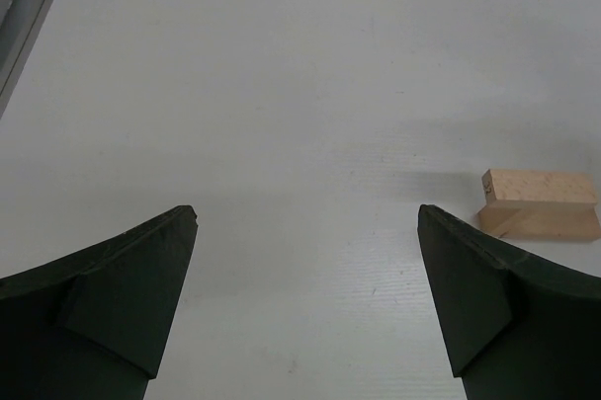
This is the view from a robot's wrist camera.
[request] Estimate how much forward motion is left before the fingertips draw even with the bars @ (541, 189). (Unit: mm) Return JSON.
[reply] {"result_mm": 78}
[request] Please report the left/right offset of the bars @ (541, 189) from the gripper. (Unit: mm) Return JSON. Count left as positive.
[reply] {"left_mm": -162}
